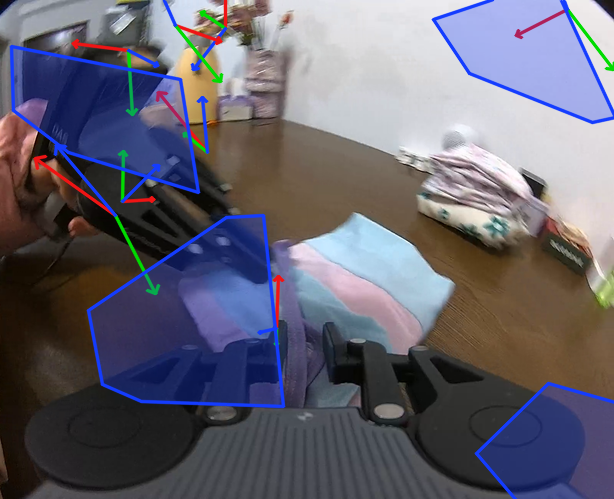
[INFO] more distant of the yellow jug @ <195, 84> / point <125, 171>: the yellow jug @ <195, 84>
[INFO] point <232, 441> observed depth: 5 centimeters
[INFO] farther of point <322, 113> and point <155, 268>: point <322, 113>
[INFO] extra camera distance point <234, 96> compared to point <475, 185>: 47 centimeters
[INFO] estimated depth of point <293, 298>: 19 centimeters
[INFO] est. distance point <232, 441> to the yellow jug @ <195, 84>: 90 centimeters
